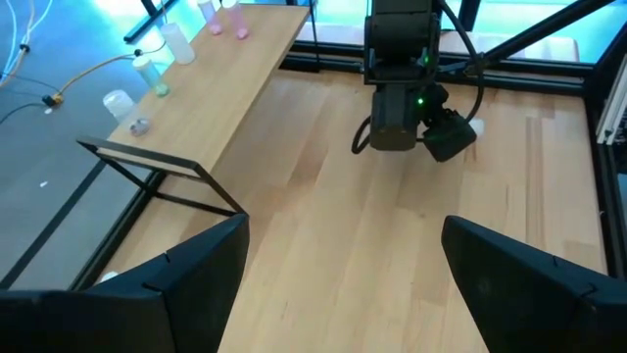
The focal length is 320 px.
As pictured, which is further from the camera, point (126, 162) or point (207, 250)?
point (126, 162)

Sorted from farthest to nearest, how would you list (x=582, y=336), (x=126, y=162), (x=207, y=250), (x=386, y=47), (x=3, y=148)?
(x=3, y=148) > (x=126, y=162) > (x=386, y=47) > (x=207, y=250) > (x=582, y=336)

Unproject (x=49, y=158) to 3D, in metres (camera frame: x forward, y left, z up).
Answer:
(1.959, 1.671, 0.131)

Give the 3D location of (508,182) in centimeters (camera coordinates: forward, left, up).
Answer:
(50.3, -30.8, -0.6)

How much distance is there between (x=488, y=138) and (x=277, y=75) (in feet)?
1.523

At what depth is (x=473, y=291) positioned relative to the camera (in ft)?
0.286

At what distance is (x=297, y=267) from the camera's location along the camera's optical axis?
47.5cm

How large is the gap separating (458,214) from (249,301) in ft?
1.118

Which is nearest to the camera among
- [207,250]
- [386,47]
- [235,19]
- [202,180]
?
[207,250]

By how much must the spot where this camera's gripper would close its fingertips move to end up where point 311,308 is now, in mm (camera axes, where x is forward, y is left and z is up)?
(330, 18, -160)

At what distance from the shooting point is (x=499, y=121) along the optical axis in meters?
0.574

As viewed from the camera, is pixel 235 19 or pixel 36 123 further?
pixel 36 123

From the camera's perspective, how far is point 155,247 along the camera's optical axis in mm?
527

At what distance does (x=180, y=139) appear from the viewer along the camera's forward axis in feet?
1.480

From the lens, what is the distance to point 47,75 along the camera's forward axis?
8.126 feet

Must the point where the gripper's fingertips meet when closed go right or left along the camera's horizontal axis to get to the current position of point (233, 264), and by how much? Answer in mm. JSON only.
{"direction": "left", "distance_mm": 35}

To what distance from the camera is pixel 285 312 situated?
0.441m

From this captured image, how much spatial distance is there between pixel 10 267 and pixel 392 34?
2.091 metres

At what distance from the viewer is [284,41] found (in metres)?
0.549

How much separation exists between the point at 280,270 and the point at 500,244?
1.399 feet

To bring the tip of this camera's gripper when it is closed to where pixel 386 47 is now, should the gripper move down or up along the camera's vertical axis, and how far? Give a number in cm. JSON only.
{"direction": "up", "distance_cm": 16.5}

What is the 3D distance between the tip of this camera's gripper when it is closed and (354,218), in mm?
402

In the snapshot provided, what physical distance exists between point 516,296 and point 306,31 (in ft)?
2.638

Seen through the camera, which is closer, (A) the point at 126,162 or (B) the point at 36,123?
(A) the point at 126,162

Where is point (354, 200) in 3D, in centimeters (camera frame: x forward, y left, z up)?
(52.5, -6.2, -3.5)

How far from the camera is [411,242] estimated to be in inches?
18.57

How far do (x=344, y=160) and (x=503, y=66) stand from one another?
37.5cm
